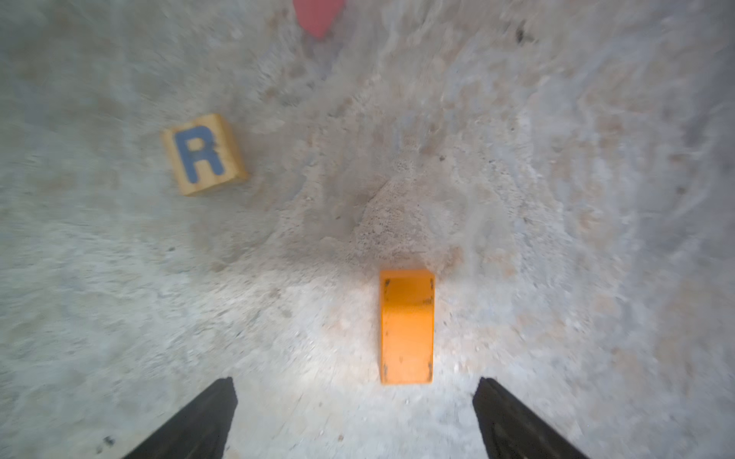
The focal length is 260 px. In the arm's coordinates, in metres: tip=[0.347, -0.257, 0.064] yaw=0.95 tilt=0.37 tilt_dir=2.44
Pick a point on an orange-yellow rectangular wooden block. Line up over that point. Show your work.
Orange-yellow rectangular wooden block: pixel (406, 325)
Spot straight below the gripper: (349, 325)
Offset right in the image ≈ 0.030 m
Offset up in the image ≈ 0.006 m
Image right, in the arm's axes = (cos(yaw), sin(yaw)) = (cos(0.95), sin(0.95)) = (0.582, 0.813)
Image up, in the arm's axes = (-sin(yaw), cos(yaw)) = (-0.813, 0.582)
Move = offset right × image right + offset up × image up = 0.030 × (0.582, 0.813) + 0.006 × (-0.813, 0.582) = (0.013, 0.028) m
New position = tip + move = (0.347, -0.257) + (0.013, 0.028) = (0.360, -0.229) m
Distance to move = √(0.013² + 0.028²) = 0.031 m
Lined up before the move (within 0.02 m)? 0.031 ≥ 0.02, so no
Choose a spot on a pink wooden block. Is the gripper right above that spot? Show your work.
Pink wooden block: pixel (318, 17)
Spot straight below the gripper: (349, 325)
Offset right in the image ≈ -0.014 m
Offset up in the image ≈ 0.152 m
Image right, in the arm's axes = (cos(yaw), sin(yaw)) = (cos(0.95), sin(0.95)) = (0.582, 0.813)
Image up, in the arm's axes = (-sin(yaw), cos(yaw)) = (-0.813, 0.582)
Move = offset right × image right + offset up × image up = -0.014 × (0.582, 0.813) + 0.152 × (-0.813, 0.582) = (-0.132, 0.077) m
New position = tip + move = (0.347, -0.257) + (-0.132, 0.077) = (0.215, -0.180) m
Distance to move = √((-0.132)² + 0.077²) = 0.153 m
Lined up (within 0.02 m)? 0.153 ≥ 0.02, so no
